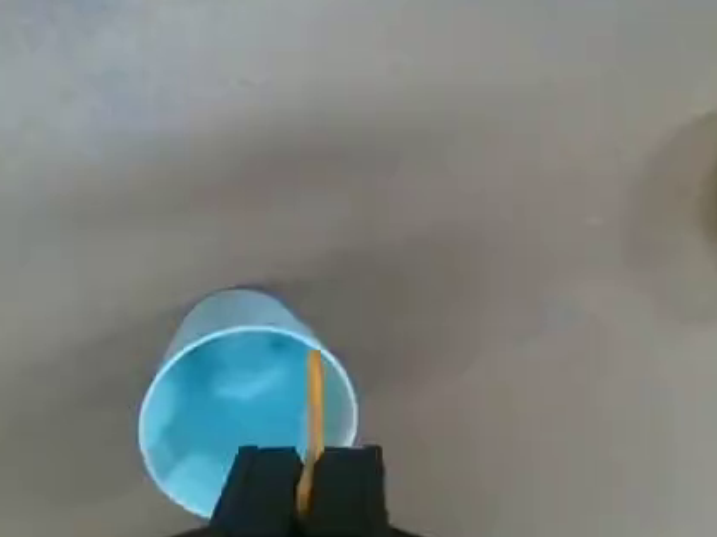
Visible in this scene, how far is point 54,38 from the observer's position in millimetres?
260

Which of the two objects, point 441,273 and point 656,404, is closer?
point 441,273

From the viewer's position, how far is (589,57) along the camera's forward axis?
0.308 m

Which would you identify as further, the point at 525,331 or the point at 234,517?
the point at 525,331

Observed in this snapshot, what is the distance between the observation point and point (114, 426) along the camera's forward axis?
30.6cm

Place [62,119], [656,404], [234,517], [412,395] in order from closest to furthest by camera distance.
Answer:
[234,517] → [62,119] → [412,395] → [656,404]

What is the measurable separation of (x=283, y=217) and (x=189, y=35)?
0.279ft

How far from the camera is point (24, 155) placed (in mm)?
269

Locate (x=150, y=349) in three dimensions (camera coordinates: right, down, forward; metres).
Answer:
(-0.095, 0.037, 0.300)

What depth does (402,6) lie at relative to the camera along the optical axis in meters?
0.285

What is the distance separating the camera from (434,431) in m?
0.341

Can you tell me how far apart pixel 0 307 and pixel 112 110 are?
98 mm

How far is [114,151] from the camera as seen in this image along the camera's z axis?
27.6 centimetres

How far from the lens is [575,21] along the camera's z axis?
30.2 cm

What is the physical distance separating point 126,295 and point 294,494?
0.630ft

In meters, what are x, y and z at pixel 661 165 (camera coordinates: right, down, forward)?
(0.150, -0.051, 0.329)

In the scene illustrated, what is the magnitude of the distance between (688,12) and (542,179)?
0.103 meters
